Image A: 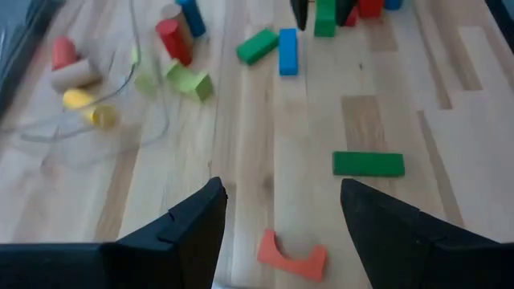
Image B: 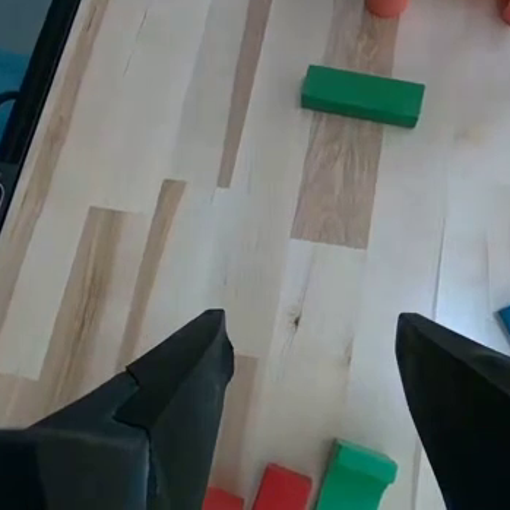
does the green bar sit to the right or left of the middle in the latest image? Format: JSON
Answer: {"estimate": "right"}
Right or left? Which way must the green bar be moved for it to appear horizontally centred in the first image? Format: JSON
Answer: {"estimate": "left"}
